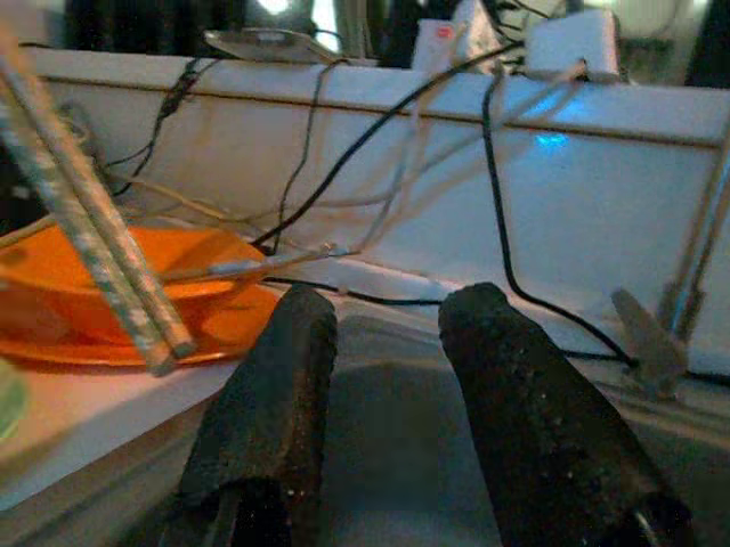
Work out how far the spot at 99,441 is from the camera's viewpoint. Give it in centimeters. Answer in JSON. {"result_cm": 22.2}
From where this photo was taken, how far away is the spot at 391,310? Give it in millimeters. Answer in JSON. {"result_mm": 456}
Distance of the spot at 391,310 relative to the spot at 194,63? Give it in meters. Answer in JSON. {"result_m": 0.354}
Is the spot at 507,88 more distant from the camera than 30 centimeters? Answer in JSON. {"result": true}
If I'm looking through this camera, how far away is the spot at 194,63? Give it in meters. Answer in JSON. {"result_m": 0.514}
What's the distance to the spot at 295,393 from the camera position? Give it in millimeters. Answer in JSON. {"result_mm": 66}
